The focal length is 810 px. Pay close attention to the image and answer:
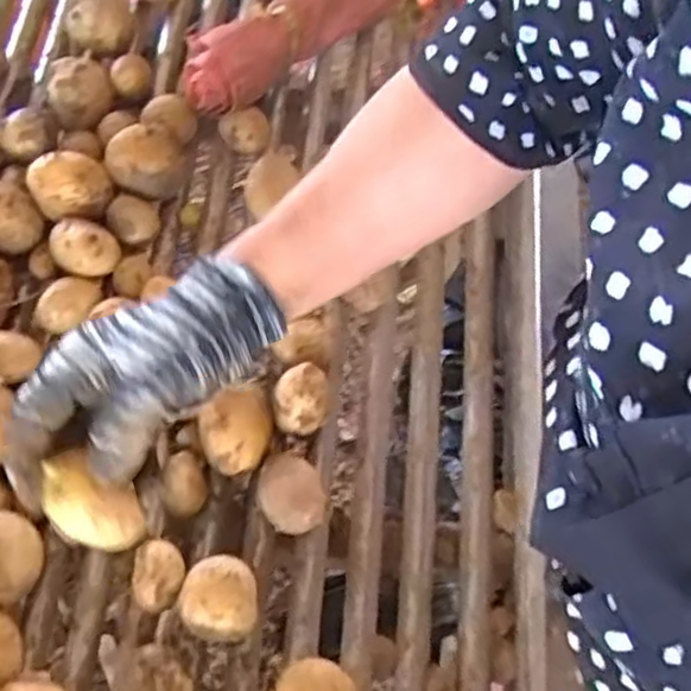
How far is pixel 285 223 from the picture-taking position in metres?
0.401

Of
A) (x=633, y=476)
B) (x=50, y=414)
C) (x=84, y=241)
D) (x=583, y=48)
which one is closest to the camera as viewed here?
(x=633, y=476)

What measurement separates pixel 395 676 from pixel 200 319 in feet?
0.736

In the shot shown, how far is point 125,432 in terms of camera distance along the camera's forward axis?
357 mm

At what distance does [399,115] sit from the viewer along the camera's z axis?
0.403 meters

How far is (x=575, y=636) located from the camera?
1.307 feet

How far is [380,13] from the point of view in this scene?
0.627 metres

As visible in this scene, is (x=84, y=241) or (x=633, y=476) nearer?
(x=633, y=476)

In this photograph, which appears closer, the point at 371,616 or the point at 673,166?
the point at 673,166

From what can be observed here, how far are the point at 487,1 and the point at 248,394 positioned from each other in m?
0.241

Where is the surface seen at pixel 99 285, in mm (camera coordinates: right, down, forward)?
(-161, -39, 519)

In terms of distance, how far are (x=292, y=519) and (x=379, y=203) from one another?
181 mm

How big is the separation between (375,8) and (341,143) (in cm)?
26.2

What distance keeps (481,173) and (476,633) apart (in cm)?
24.8

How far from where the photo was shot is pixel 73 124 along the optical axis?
0.574 meters

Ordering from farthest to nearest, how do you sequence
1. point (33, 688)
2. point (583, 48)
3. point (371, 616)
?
1. point (371, 616)
2. point (33, 688)
3. point (583, 48)

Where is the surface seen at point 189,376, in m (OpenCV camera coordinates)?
(-0.071, 0.014, 0.364)

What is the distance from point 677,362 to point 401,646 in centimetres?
27.1

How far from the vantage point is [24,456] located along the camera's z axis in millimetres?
364

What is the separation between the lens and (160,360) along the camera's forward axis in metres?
0.361

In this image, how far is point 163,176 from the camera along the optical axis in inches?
21.33

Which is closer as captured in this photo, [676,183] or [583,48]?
[676,183]

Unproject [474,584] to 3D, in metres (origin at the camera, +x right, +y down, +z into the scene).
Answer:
(0.072, 0.135, 0.469)
